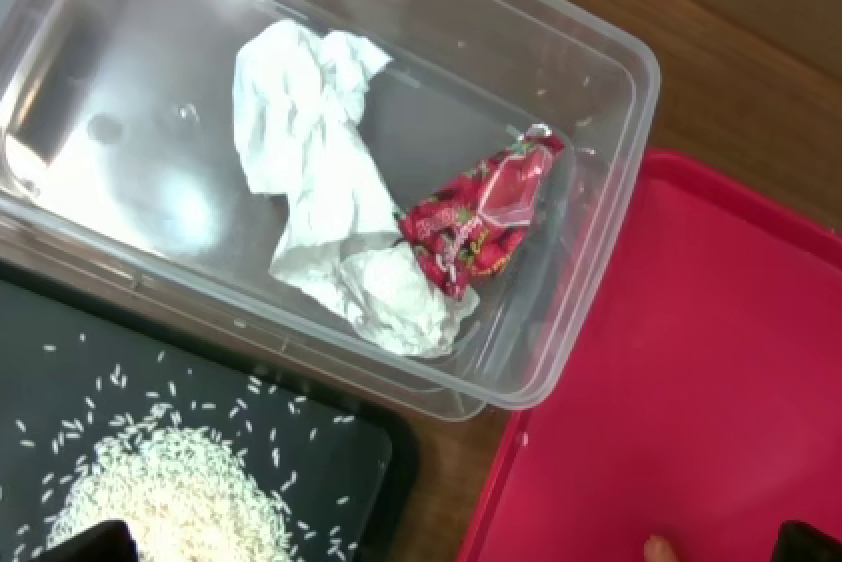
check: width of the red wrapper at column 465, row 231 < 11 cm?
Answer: Yep.
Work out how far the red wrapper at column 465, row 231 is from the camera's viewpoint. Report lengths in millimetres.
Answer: About 353 mm.
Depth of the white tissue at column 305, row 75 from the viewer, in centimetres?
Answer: About 33.4 cm.
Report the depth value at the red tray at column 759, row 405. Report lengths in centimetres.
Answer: About 41.5 cm.
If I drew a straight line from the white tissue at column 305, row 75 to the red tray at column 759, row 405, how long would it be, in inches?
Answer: About 13.2 in.
